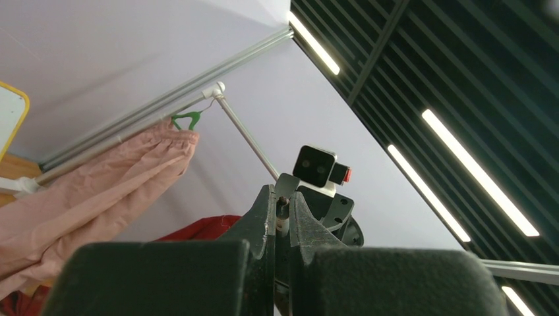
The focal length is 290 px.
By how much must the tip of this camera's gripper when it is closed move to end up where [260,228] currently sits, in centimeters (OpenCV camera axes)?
(-0.7, 0.3, -5.9)

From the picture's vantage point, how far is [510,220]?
6.688ft

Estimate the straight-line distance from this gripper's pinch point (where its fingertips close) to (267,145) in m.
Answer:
0.812

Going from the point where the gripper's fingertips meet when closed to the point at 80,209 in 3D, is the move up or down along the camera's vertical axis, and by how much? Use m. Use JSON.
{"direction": "down", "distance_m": 0.067}

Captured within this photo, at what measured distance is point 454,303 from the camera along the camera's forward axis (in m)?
0.030

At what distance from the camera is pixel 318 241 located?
81 mm

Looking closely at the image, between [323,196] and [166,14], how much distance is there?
67.3 centimetres

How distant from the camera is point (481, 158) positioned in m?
1.966

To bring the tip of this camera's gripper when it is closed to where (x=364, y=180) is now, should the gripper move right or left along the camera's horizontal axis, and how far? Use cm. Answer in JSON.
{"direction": "right", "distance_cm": 26.1}

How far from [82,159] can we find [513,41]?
1897mm

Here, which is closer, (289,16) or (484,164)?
(289,16)

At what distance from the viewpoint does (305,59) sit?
3.483 ft

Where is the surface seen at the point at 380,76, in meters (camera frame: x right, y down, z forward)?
(0.815, -0.721, 2.405)

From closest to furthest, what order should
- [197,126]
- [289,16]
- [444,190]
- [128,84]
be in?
[128,84] → [197,126] → [289,16] → [444,190]

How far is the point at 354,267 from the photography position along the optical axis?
0.032 meters

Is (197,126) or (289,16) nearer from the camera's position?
(197,126)

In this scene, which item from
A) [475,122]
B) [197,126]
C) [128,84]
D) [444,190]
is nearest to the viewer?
[128,84]

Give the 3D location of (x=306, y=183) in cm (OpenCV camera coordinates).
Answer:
(2.6, 2.6, 32.9)

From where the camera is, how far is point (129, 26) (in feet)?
2.222

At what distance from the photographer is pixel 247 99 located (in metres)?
1.006

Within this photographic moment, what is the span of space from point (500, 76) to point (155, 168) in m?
1.817

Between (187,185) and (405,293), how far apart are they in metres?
0.913

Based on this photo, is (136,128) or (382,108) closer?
(136,128)

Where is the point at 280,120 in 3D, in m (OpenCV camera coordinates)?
(-0.014, -0.139, 0.986)

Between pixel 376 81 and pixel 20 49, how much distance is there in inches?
94.08

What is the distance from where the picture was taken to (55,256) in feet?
1.592

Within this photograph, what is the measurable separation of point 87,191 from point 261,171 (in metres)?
0.464
